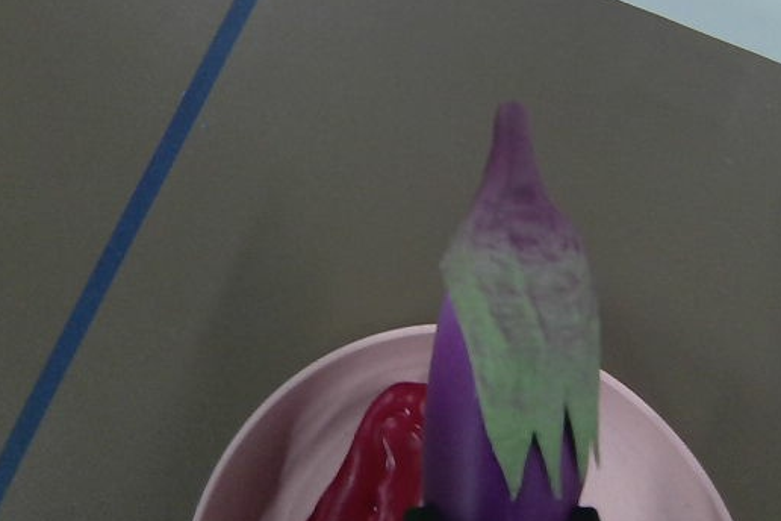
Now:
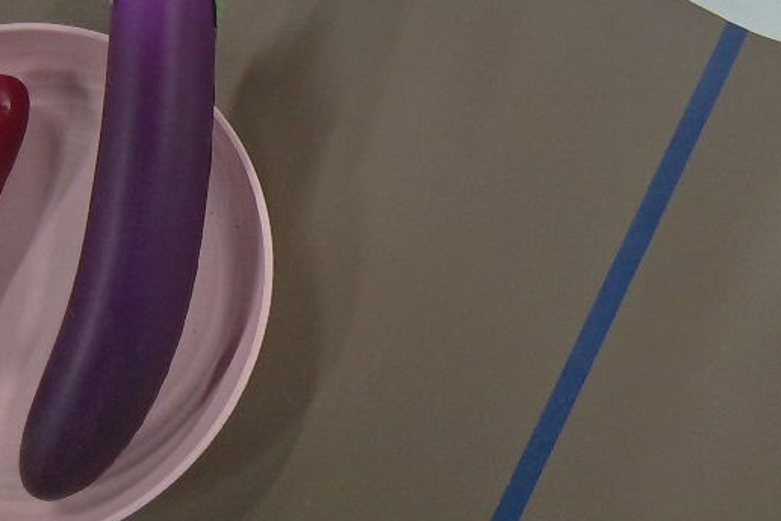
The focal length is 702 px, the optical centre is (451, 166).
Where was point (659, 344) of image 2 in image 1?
out of view
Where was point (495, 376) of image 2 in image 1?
out of view
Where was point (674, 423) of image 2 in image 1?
out of view
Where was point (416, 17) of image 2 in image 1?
out of view
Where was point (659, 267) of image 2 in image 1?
out of view
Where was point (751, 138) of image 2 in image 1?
out of view
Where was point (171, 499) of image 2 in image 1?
out of view
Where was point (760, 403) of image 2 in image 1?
out of view
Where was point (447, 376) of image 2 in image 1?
out of view
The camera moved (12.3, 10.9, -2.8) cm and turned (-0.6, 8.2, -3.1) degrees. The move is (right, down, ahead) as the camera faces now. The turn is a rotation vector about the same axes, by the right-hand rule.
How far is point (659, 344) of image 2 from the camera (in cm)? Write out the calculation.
Match in image 1: out of view, so can't triangulate
Depth ≈ 29.2 cm
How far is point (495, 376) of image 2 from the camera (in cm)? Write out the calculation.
Match in image 1: out of view, so can't triangulate
Depth ≈ 28.9 cm
